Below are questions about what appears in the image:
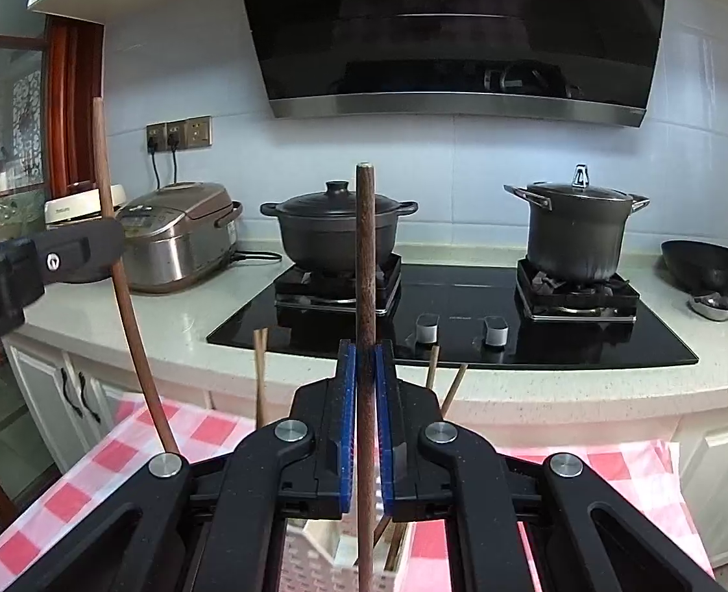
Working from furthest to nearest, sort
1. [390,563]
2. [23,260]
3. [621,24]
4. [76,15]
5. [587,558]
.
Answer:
[76,15], [621,24], [390,563], [23,260], [587,558]

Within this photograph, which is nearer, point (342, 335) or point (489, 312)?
point (342, 335)

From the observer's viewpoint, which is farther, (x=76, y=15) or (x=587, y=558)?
(x=76, y=15)

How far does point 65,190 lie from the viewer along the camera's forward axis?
3.535ft

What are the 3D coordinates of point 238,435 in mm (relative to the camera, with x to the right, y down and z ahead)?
(-184, 209, 549)

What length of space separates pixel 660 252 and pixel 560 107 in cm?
51.7

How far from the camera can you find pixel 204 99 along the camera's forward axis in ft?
3.286

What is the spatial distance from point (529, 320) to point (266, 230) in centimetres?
76.2

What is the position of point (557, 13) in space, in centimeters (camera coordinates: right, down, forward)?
(38.9, -54.8, 57.9)

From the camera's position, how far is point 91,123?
1.053 meters

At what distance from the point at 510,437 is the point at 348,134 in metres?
0.805

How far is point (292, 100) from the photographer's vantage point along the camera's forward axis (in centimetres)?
85.5

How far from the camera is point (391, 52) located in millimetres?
727

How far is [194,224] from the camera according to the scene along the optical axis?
0.819 m

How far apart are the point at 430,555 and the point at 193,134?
1.165 meters

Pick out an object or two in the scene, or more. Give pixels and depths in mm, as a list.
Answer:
- darker chopstick (365, 242): 119 mm
- basket (323, 573): 266 mm

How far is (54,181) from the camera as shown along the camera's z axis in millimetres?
1029

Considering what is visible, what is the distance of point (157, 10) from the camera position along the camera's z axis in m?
0.913
